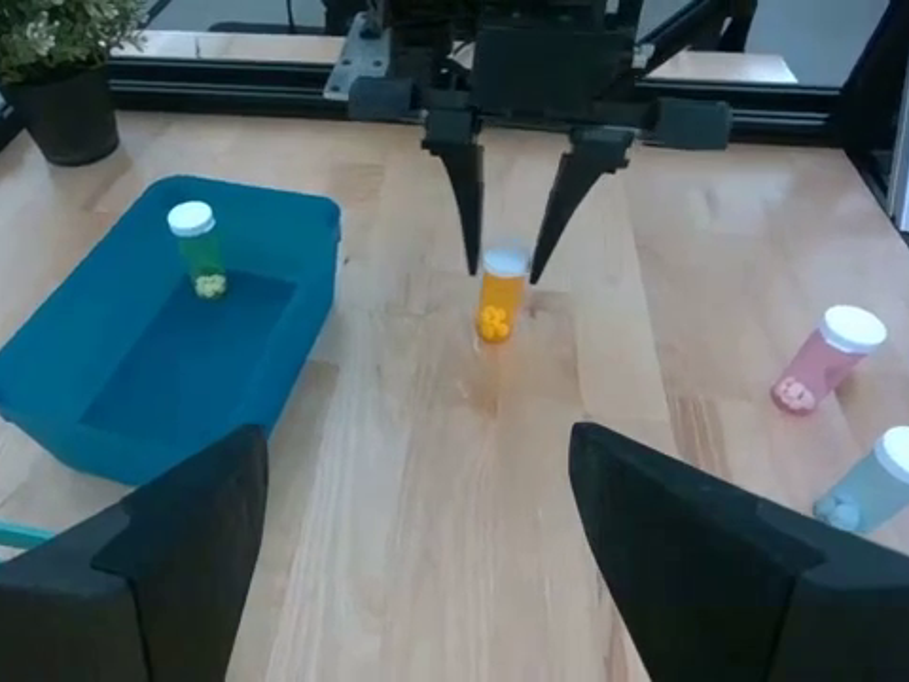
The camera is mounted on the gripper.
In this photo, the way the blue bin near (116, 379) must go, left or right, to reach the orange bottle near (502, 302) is right.
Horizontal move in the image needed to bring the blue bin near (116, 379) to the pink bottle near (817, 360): right.
